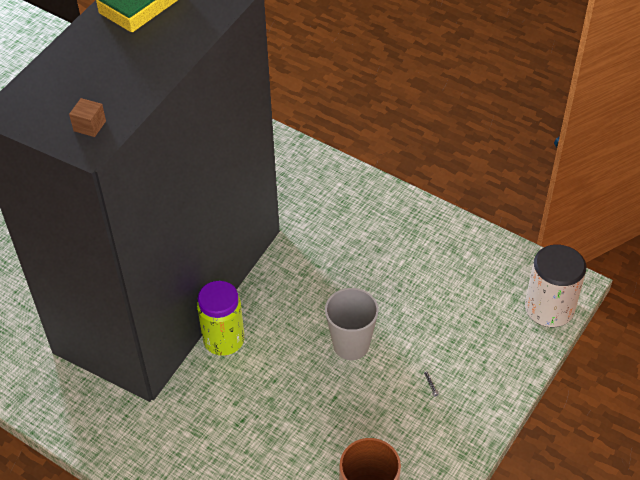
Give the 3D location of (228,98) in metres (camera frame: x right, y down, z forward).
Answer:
(-0.117, -0.181, 1.443)

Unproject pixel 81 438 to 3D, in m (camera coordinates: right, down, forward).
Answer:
(-0.329, 0.273, 1.558)

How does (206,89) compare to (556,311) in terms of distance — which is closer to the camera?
(206,89)

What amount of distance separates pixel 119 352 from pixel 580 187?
1241mm

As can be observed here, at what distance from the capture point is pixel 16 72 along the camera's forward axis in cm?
202.8

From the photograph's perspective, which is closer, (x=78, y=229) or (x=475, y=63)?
(x=78, y=229)

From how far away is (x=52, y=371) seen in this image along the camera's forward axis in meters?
1.627

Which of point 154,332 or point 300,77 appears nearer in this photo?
point 154,332

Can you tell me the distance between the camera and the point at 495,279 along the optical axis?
1720mm

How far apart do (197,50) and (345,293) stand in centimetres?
43.6

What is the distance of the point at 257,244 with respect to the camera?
1.721 m

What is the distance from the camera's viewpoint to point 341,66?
313.3 cm

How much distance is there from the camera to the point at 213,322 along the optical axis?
1.569 metres

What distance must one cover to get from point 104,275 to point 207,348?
0.296 m

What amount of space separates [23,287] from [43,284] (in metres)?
0.248

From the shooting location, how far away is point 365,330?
1.563 meters

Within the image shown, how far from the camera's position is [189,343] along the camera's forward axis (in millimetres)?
1630
